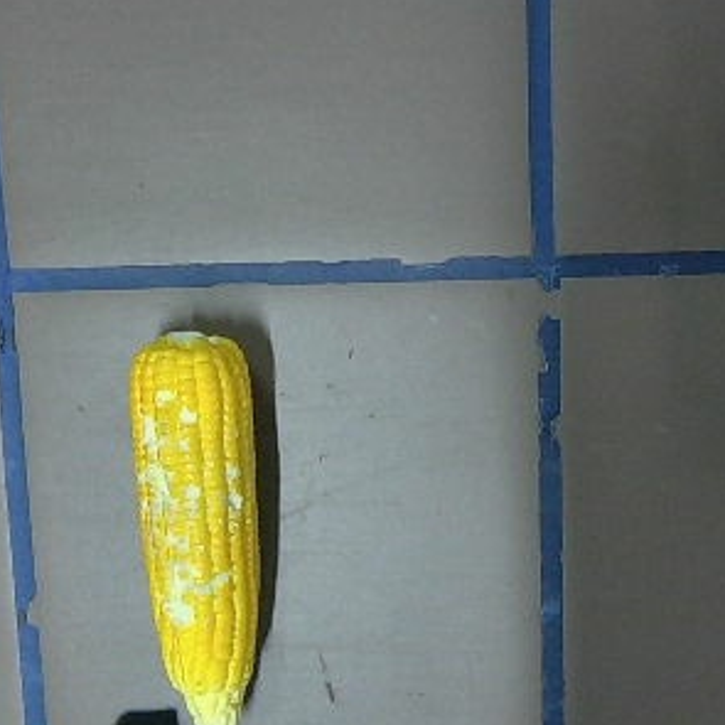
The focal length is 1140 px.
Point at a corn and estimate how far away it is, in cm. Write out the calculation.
Pixel: (188, 374)
Opposite edges: (142, 543), (257, 535)
Size in pixels = sqrt((257 - 142)**2 + (543 - 535)**2) = 115 px
True size ~ 4.7 cm
Depth = focal length * true size / size in pixels = 1140 * 4.7 / 115 = 46.6 cm
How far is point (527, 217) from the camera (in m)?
0.48
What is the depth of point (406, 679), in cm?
51.7
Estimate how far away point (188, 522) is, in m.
0.46
